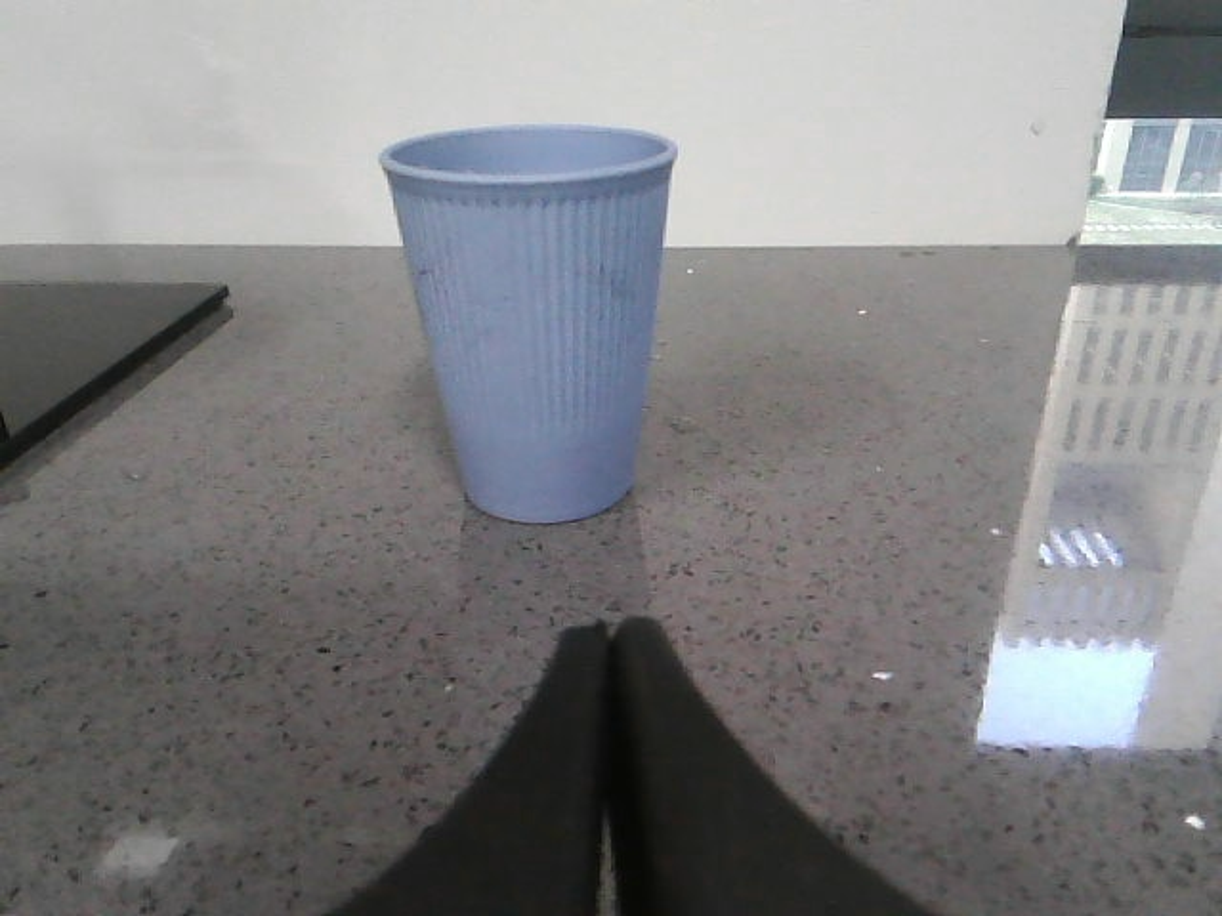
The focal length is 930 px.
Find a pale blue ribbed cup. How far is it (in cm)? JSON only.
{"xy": [531, 224], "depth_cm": 23.1}
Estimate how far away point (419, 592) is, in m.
0.255
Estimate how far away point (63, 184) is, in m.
0.578
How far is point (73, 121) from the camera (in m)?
0.564
